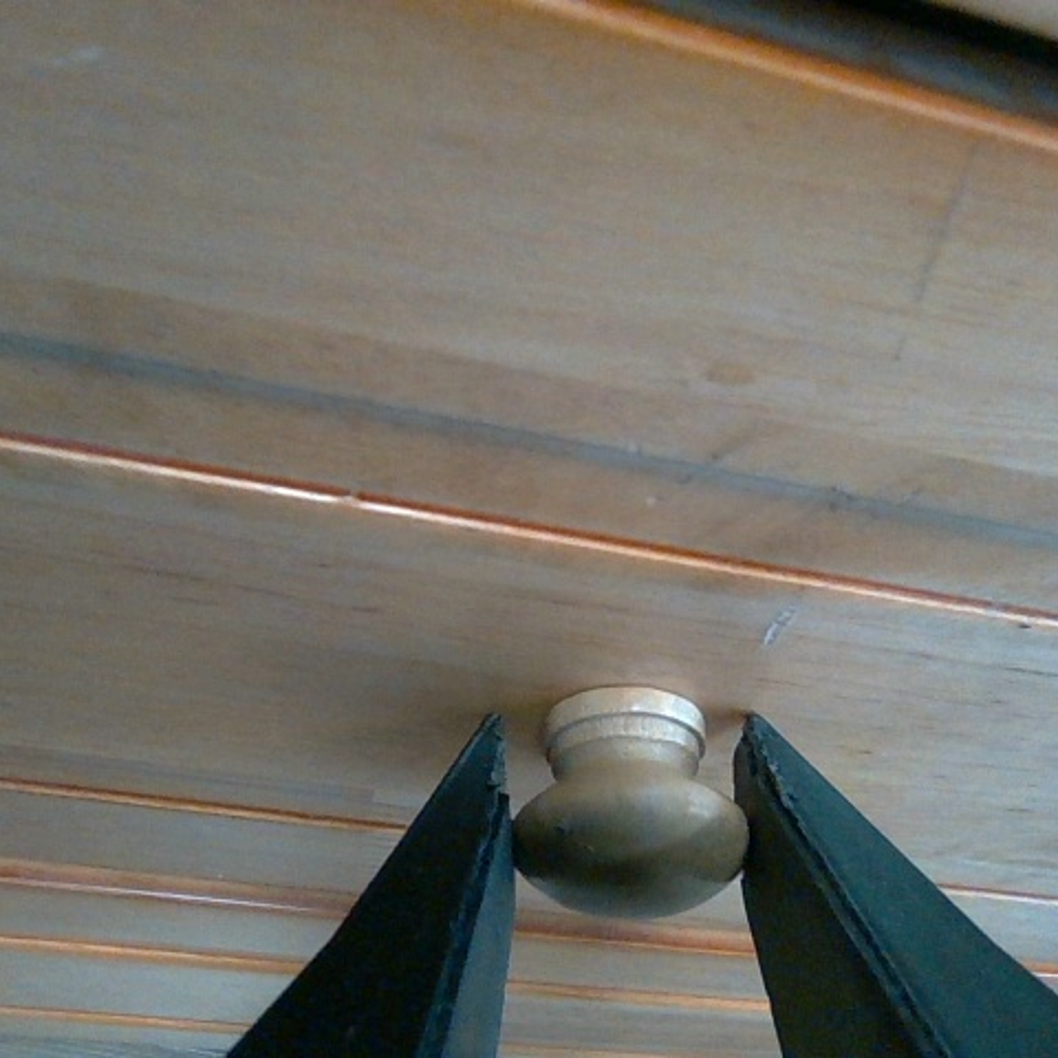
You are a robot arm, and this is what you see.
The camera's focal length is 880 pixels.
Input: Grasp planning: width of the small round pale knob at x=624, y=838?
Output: I'd estimate 2.0 cm.
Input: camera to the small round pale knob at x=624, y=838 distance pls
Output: Maybe 8.3 cm.
